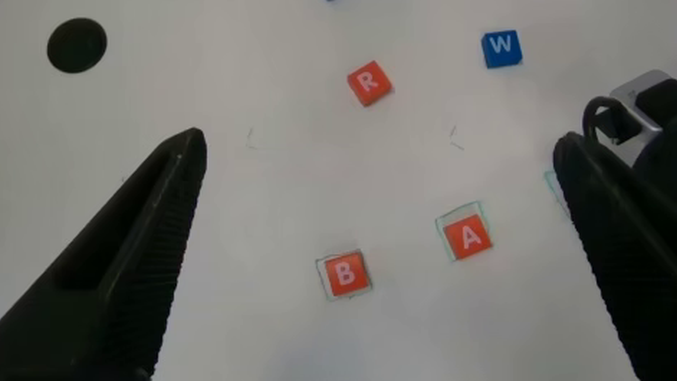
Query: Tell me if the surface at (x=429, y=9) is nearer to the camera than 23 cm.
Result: no
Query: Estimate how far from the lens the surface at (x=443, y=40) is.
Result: 43.6 cm
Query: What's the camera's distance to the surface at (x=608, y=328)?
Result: 39.0 cm
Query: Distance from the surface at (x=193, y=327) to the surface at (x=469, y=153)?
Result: 28.3 cm
